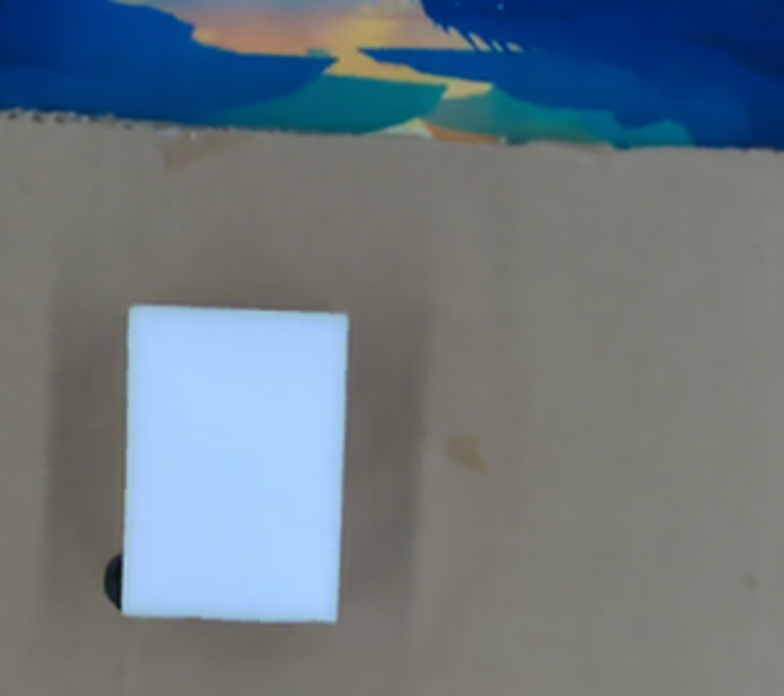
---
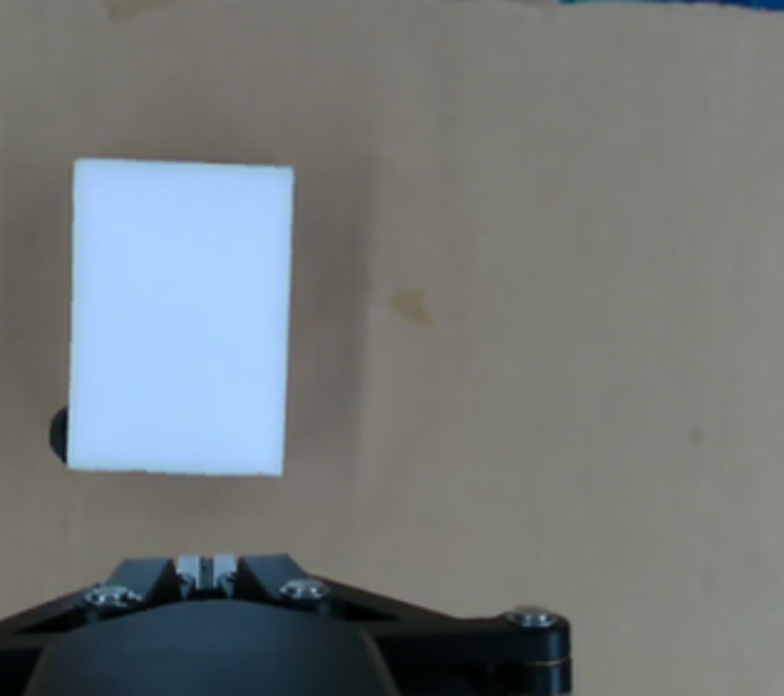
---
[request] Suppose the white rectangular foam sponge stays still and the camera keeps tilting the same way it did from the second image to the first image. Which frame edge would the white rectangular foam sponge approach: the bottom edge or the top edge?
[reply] the bottom edge
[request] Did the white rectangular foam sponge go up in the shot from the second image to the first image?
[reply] no
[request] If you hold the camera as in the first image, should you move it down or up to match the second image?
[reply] down
